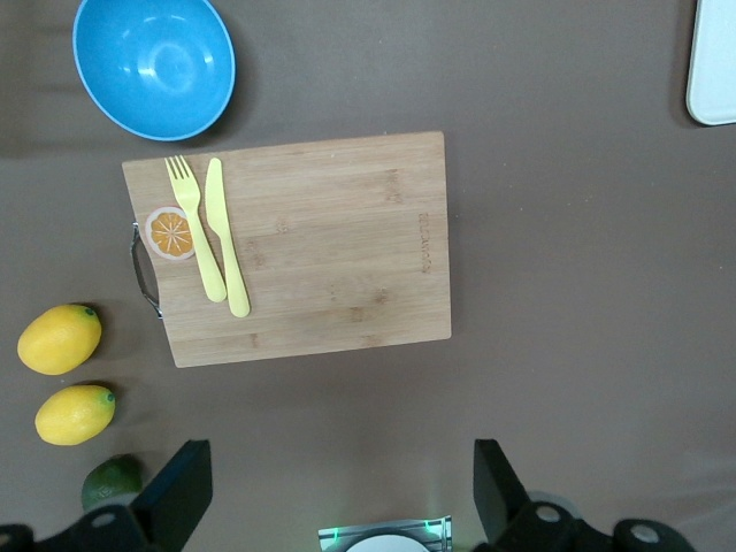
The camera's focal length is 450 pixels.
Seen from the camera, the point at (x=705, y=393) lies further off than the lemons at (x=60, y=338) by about 136 mm.
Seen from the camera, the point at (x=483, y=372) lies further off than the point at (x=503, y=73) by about 112 mm.
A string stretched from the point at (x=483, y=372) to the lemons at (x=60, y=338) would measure 480 mm.
